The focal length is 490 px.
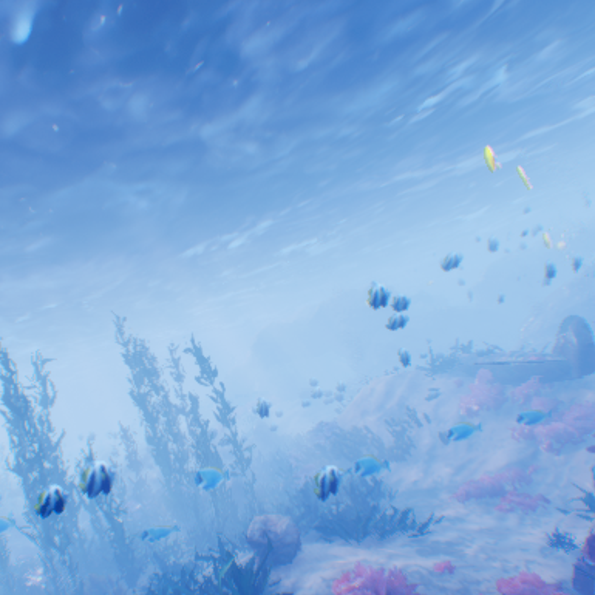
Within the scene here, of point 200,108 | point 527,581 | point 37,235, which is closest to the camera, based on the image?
point 527,581

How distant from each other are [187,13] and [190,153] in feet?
19.5

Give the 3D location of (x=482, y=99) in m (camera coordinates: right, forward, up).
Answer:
(6.61, 20.86, 7.13)

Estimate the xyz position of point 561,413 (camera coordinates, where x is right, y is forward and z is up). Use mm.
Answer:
(7808, 15987, -3631)

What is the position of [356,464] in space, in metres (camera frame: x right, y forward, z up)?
(1.27, 11.05, -3.80)

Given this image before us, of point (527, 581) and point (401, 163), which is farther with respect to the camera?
point (401, 163)

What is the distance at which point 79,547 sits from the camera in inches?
596

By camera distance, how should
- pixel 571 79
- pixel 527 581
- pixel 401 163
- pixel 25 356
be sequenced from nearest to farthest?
pixel 527 581 < pixel 571 79 < pixel 401 163 < pixel 25 356

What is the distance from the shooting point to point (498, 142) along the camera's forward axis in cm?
2743

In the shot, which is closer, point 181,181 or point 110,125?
point 110,125

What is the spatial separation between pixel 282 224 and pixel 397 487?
15884mm

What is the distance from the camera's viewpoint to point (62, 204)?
52.5 ft

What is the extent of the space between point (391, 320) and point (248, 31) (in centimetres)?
723

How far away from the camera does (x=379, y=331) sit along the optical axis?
42.8 m

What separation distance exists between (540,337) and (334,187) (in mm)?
15625

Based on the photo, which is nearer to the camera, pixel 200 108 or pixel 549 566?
pixel 549 566

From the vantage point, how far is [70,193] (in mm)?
15503

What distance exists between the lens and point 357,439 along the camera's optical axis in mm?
20939

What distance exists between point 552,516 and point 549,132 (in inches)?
862

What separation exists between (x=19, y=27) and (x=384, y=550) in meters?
12.8

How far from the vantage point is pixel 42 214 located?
633 inches

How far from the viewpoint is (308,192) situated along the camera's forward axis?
24234mm

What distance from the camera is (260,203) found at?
23.3m
